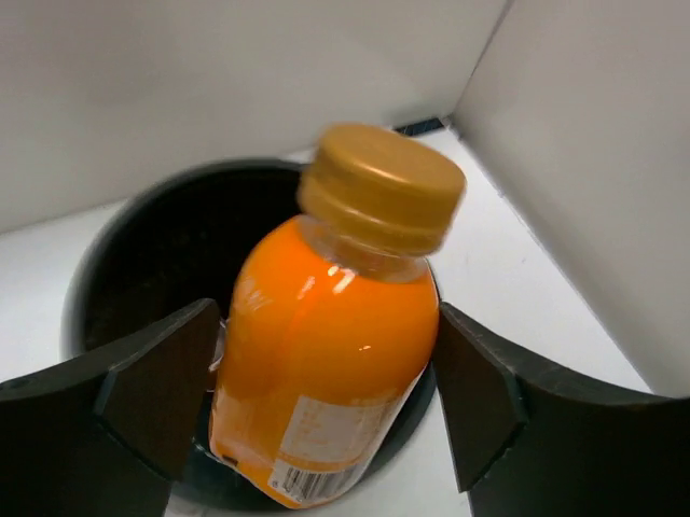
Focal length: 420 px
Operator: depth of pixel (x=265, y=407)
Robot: Around 132 mm.
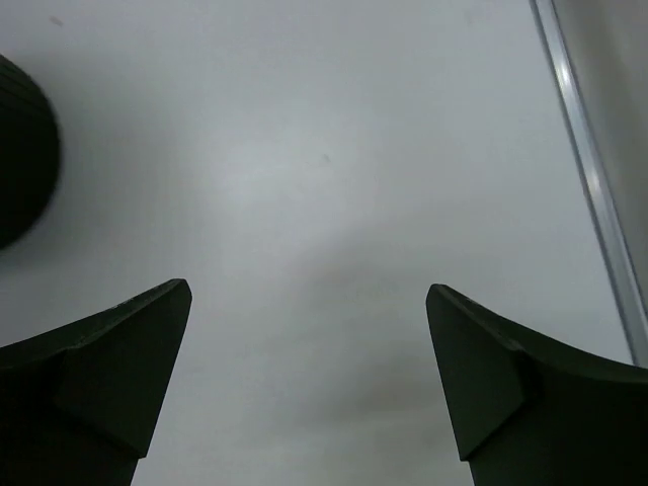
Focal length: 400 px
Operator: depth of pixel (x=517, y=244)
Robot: Around 318 mm.
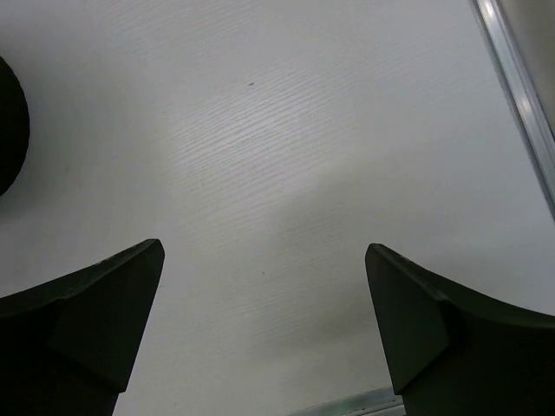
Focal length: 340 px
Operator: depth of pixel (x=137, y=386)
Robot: Around 342 mm.
